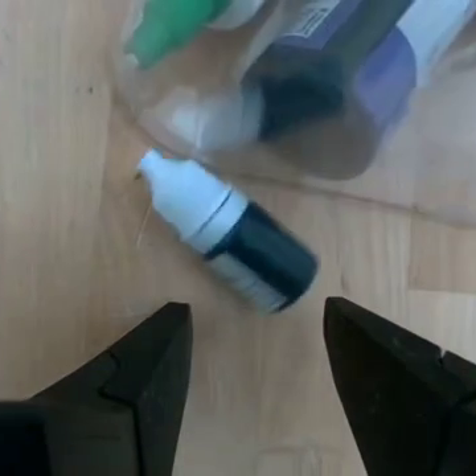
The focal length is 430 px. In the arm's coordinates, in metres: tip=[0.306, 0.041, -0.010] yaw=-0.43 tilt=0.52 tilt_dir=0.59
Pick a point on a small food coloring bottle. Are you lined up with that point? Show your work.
Small food coloring bottle: pixel (232, 247)
Going straight down, the gripper lands at: (258, 315)
Offset right in the picture: about -0.011 m
Offset up in the picture: about 0.016 m
Picture right, in the arm's axes = (cos(yaw), sin(yaw)) = (cos(-0.43), sin(-0.43)) = (0.909, -0.417)
Picture up, in the arm's axes = (-sin(yaw), cos(yaw)) = (0.417, 0.909)
Move = offset right * picture right + offset up * picture up = -0.011 * (0.909, -0.417) + 0.016 * (0.417, 0.909) = (-0.003, 0.019) m
Target = tip + move = (0.306, 0.041) + (-0.003, 0.019) = (0.303, 0.060) m
Length of the move = sqrt((-0.003)^2 + 0.019^2) = 0.019 m
Lined up (within 0.02 m)? 0.019 < 0.02, so yes
